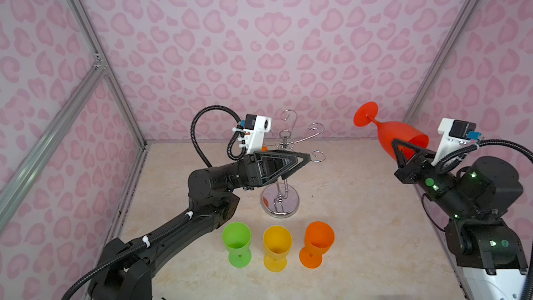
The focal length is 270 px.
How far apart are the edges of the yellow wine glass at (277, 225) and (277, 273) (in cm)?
19.1
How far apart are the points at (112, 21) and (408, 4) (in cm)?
93.8
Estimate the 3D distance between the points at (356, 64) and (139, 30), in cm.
76.5
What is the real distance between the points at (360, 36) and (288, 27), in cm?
24.6
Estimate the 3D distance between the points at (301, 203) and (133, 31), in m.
0.84
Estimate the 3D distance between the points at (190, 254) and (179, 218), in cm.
42.6
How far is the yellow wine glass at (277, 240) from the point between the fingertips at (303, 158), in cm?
38.7
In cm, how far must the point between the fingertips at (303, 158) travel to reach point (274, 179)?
7.1
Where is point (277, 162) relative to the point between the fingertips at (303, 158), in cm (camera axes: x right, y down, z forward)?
-4.2, 0.6, 6.8
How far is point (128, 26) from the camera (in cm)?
87.6
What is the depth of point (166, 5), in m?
0.84
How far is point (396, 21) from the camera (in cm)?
87.5
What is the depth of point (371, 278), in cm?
84.9
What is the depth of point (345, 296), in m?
0.81
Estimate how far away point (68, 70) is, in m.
0.80
